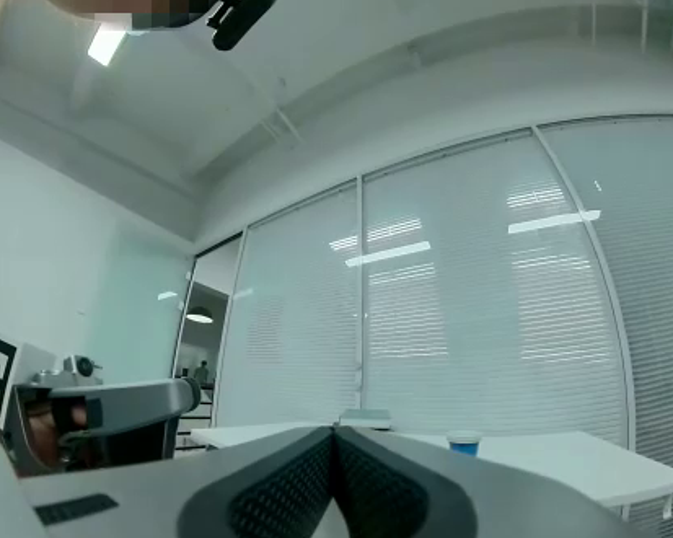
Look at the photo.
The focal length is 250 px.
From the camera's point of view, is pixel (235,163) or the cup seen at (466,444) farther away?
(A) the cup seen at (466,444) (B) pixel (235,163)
B
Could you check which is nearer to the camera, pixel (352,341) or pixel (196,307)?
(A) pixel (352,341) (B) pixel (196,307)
A
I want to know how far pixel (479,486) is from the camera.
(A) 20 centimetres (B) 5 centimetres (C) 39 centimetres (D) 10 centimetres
B
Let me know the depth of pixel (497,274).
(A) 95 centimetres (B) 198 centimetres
A
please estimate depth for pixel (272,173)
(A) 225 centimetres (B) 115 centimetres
A
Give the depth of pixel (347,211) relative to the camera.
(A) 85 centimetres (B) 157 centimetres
B
